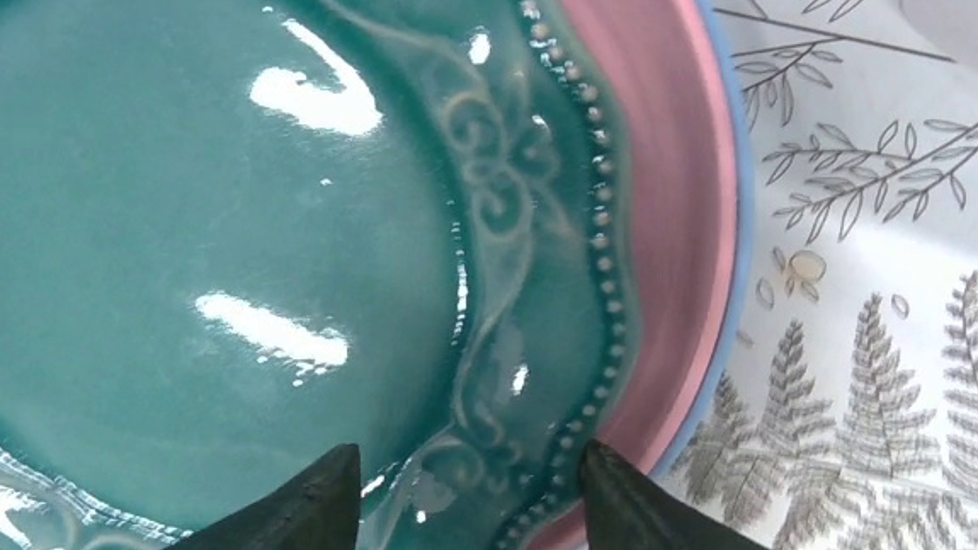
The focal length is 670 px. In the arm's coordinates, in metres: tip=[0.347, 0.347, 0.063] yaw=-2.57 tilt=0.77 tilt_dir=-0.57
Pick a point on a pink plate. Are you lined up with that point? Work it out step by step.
Pink plate: pixel (633, 7)
Going straight down, the gripper lands at: (476, 455)
Gap right in the image: about 0.029 m
Gap up in the image: about 0.095 m
Image right, in the arm's axes = (cos(yaw), sin(yaw)) = (cos(-2.57), sin(-2.57)) = (-0.841, -0.541)
Image up, in the arm's axes = (-sin(yaw), cos(yaw)) = (0.541, -0.841)
Move = gap right * image right + gap up * image up = 0.029 * (-0.841, -0.541) + 0.095 * (0.541, -0.841) = (0.027, -0.096) m
New position = tip + move = (0.347, 0.347) + (0.027, -0.096) = (0.374, 0.251) m
Length of the move = sqrt(0.027^2 + (-0.096)^2) = 0.100 m
Lined up (within 0.02 m)? 0.100 >= 0.02, so no
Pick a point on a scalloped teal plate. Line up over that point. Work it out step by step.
Scalloped teal plate: pixel (269, 211)
Going straight down, the gripper lands at: (476, 455)
Gap right in the image: about -0.055 m
Gap up in the image: about 0.055 m
Image right, in the arm's axes = (cos(yaw), sin(yaw)) = (cos(-2.57), sin(-2.57)) = (-0.841, -0.541)
Image up, in the arm's axes = (-sin(yaw), cos(yaw)) = (0.541, -0.841)
Move = gap right * image right + gap up * image up = -0.055 * (-0.841, -0.541) + 0.055 * (0.541, -0.841) = (0.076, -0.016) m
New position = tip + move = (0.347, 0.347) + (0.076, -0.016) = (0.423, 0.331) m
Length of the move = sqrt(0.076^2 + (-0.016)^2) = 0.078 m
Lined up to begin with (within 0.02 m)? 0.078 >= 0.02, so no
